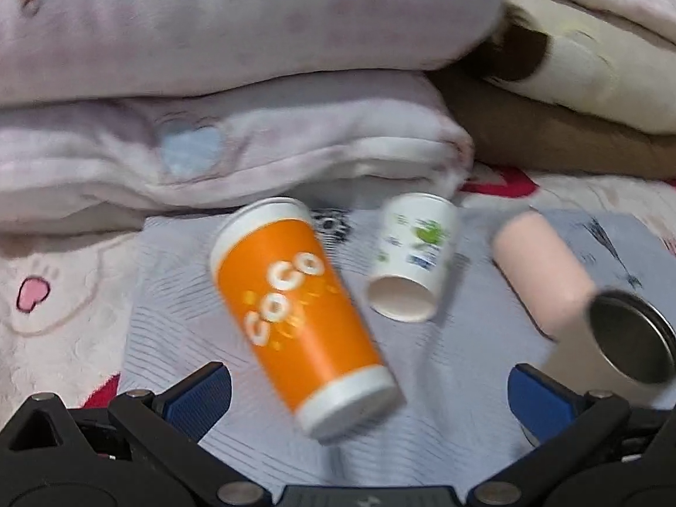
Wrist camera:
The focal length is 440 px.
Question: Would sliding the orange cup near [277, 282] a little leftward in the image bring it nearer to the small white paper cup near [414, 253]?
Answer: no

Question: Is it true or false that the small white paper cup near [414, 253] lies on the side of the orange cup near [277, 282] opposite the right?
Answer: false

